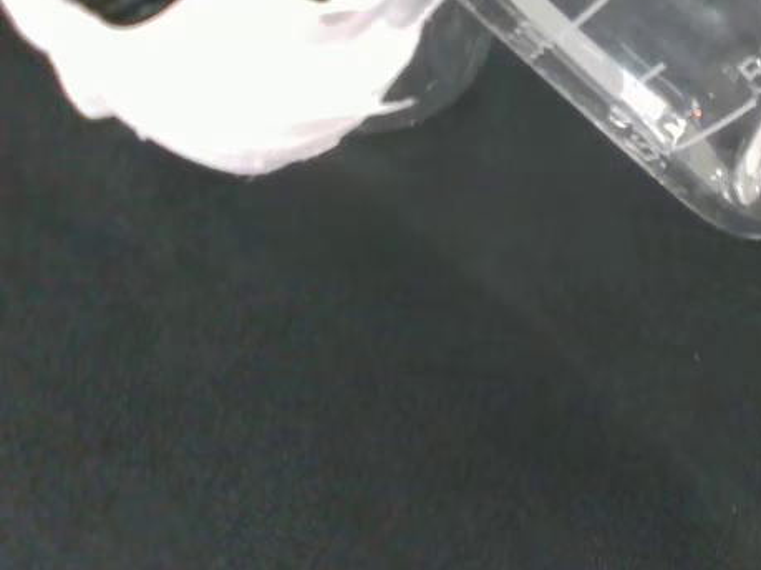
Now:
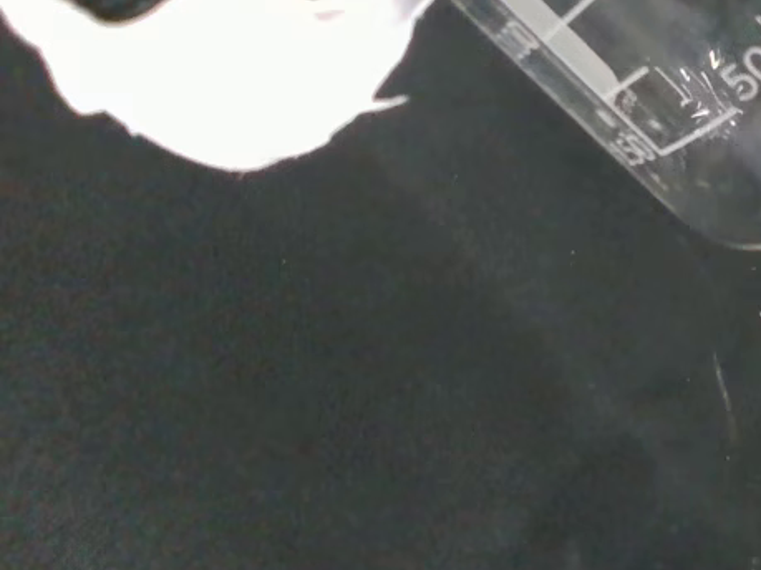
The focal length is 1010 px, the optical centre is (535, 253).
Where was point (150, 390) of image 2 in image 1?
[249, 536]
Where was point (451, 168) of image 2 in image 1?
[549, 278]
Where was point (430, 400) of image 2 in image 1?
[547, 534]
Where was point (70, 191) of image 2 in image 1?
[167, 336]
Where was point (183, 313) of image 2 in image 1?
[279, 453]
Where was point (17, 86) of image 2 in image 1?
[117, 240]
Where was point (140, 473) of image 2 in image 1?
out of view
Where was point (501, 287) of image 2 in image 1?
[616, 402]
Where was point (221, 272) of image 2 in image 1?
[316, 407]
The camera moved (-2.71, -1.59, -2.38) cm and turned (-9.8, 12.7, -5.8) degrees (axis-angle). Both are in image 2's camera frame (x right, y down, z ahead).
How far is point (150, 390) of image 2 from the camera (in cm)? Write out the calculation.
Same point in image 1: (249, 536)
Lens distortion: small
With the camera's turn undone = (249, 536) rotated by (9.8, -12.7, 5.8) degrees = (-21, 330)
Parallax in x = -21 - 150 = -171 px
Pixels from centre = -21 - 535 = -556 px
Depth = (focal length × move right - pixels from centre × move ahead) / parallax = (1010 × (-2.71) - (-556) × (-2.38)) / (-171) = (-2737.1 - 1323.28) / (-171) = -4060.38 / (-171) = 23.7 cm
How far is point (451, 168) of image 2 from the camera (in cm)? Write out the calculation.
Same point in image 1: (549, 278)
Lens distortion: small
With the camera's turn undone = (549, 278) rotated by (9.8, -12.7, 5.8) degrees = (327, 92)
Parallax in x = 327 - 451 = -124 px
Pixels from centre = 327 - 535 = -208 px
Depth = (focal length × move right - pixels from centre × move ahead) / parallax = (1010 × (-2.71) - (-208) × (-2.38)) / (-124) = (-2737.1 - 495.04) / (-124) = -3232.14 / (-124) = 26.1 cm
